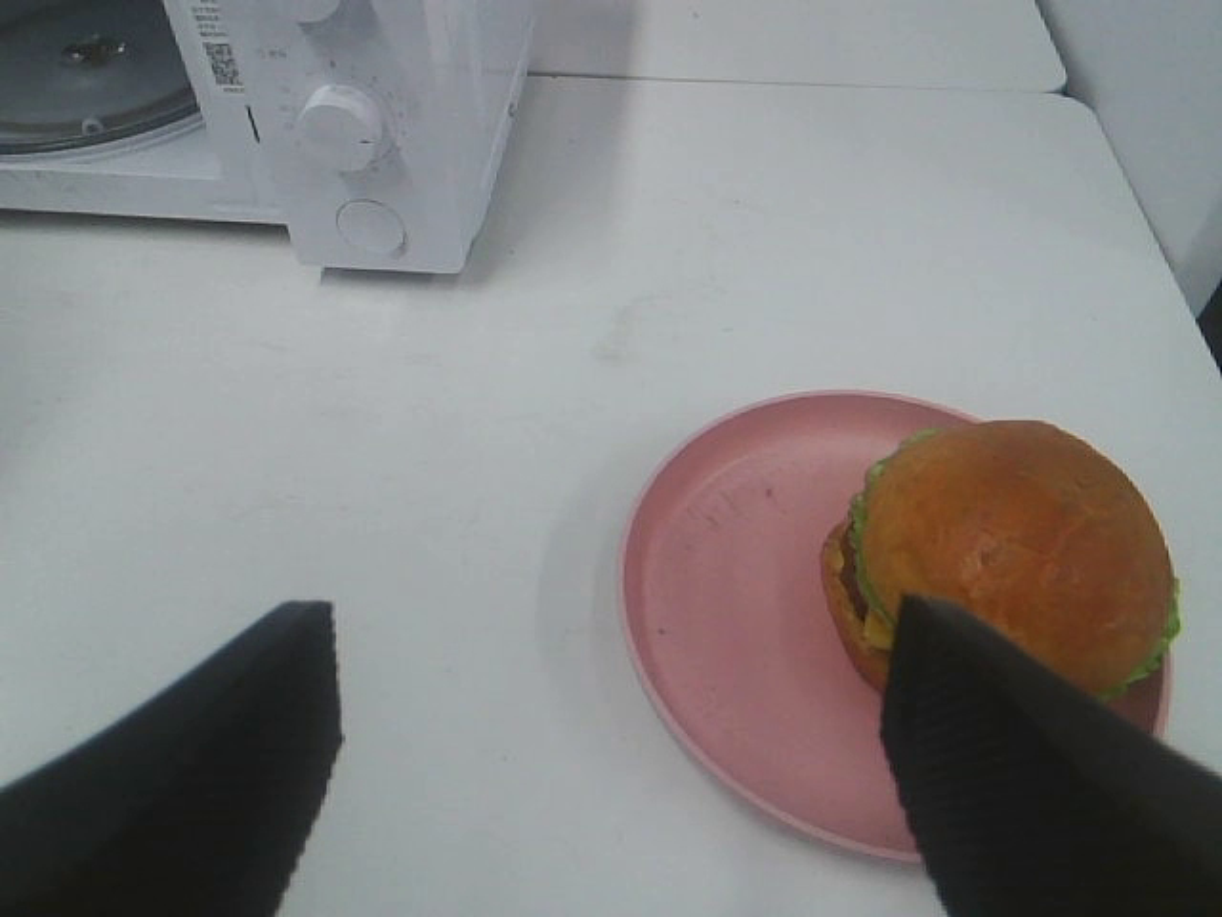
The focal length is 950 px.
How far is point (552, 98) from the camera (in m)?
0.681
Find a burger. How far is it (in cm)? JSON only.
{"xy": [1012, 526], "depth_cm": 29.7}
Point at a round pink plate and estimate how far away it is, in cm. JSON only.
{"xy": [736, 574], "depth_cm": 41.1}
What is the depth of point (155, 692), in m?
0.380
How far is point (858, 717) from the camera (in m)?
0.367
